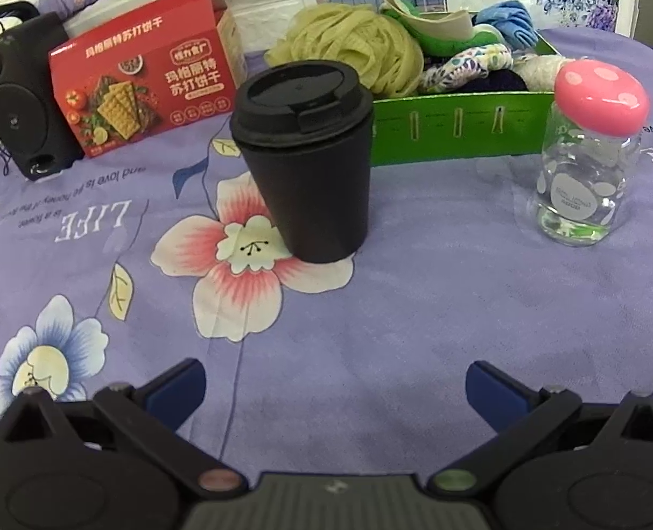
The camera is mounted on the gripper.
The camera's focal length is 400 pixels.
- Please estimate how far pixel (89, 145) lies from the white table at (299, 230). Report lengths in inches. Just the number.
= Not in the image
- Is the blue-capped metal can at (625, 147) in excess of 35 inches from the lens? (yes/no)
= Not in this picture
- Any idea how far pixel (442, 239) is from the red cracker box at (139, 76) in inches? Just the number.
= 15.1
